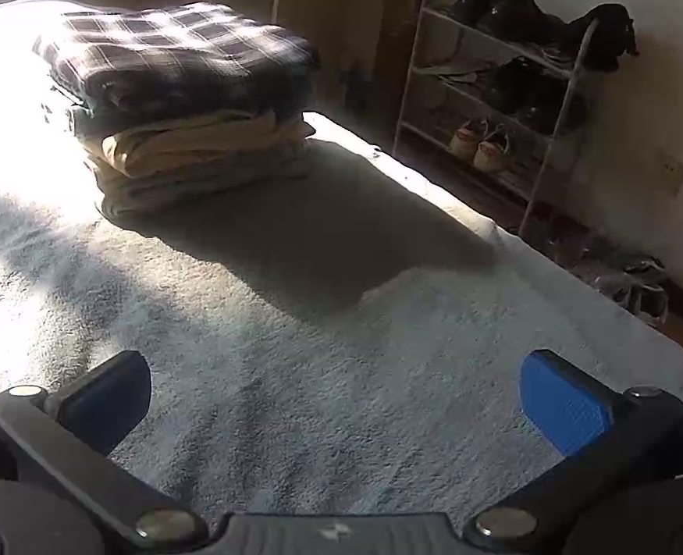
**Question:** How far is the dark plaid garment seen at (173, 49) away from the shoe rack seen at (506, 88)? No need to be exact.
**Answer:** Roughly 903 mm.

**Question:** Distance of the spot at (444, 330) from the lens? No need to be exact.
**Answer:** Roughly 482 mm.

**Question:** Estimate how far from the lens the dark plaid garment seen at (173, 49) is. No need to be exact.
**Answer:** Roughly 515 mm.

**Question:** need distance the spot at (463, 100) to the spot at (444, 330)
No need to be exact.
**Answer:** Roughly 1083 mm.

